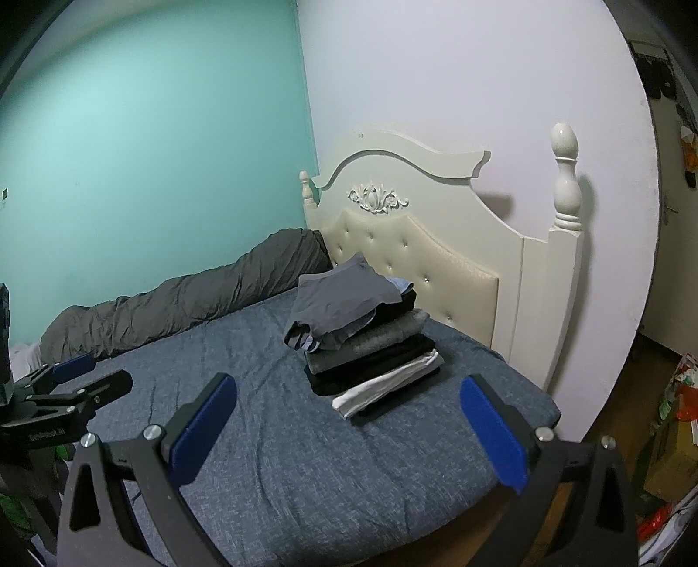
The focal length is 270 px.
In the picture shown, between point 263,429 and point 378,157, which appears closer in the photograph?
point 263,429

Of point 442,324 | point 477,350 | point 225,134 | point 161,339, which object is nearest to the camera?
point 477,350

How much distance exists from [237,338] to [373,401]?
2.260 feet

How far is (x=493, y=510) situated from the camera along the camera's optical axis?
386 millimetres

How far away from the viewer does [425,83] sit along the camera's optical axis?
628 mm

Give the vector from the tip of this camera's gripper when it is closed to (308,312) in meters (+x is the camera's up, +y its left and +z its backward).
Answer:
(0.013, 0.073, -0.364)

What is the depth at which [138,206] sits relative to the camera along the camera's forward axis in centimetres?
111.5

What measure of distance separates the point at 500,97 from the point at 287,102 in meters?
1.31

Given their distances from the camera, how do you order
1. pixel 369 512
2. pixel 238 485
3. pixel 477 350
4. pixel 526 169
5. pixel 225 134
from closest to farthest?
pixel 369 512, pixel 238 485, pixel 526 169, pixel 477 350, pixel 225 134

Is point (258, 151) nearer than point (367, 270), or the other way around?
point (367, 270)

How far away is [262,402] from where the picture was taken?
0.69 metres

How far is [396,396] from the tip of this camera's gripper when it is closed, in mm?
543

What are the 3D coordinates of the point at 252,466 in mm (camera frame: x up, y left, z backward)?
(-371, 212, -494)

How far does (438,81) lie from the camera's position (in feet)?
1.92

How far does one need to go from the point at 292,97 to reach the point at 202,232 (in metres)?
0.99

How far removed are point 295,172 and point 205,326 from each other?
1015 mm

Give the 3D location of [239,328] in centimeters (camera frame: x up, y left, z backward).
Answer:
(-12.1, 46.7, -109.4)

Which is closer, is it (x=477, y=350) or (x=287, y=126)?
(x=477, y=350)

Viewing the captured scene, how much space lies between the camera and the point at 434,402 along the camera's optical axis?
0.57m

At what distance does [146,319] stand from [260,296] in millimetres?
616

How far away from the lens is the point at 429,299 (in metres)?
0.85

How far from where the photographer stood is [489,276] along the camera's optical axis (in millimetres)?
616

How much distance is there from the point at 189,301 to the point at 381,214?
97.9cm

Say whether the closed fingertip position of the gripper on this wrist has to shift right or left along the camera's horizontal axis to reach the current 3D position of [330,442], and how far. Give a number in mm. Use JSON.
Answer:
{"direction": "left", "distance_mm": 40}

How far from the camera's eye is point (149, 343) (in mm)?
1032

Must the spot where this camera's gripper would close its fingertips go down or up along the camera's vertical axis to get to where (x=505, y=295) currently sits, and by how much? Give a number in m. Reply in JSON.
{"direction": "up", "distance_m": 0.048}

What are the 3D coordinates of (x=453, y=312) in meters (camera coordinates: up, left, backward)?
(-0.039, -0.319, -0.768)
